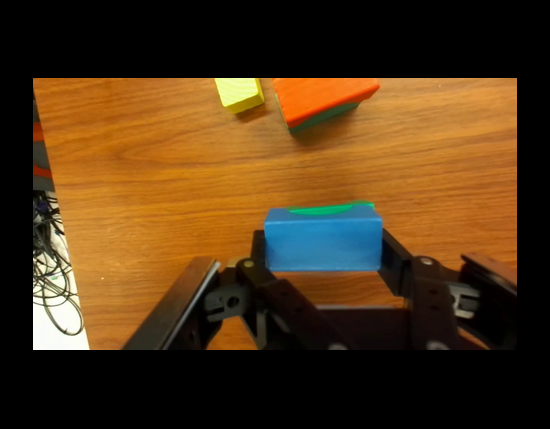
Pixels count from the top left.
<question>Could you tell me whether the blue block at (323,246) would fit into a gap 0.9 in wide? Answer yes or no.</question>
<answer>no</answer>
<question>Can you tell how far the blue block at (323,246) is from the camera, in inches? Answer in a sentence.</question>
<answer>It's roughly 6 in from the lens.</answer>
